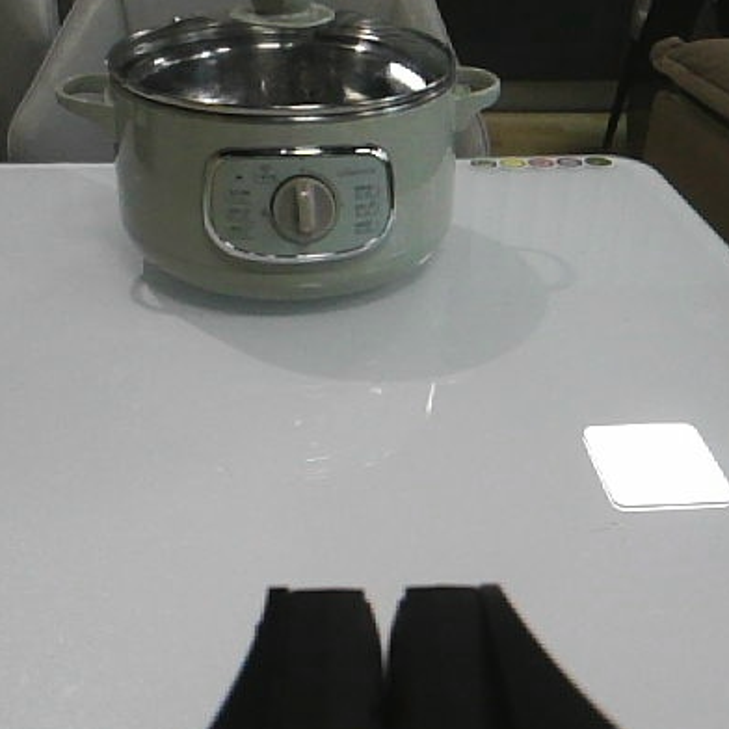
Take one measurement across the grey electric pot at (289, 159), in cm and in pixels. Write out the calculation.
Actual size ≈ 18.0 cm
Opposite edges: (275, 27), (285, 298)
Size in pixels = √((285 − 275)² + (298 − 27)²) = 271 px
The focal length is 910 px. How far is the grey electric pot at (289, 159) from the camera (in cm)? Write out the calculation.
Distance = focal length × actual size / size in pixels = 910 × 18.0 / 271 = 60.4 cm
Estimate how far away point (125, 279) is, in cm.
66.6
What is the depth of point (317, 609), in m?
0.112
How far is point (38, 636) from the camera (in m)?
0.397
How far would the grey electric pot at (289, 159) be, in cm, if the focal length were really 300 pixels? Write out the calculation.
Distance = focal length × actual size / size in pixels = 300 × 18.0 / 271 = 19.9 cm
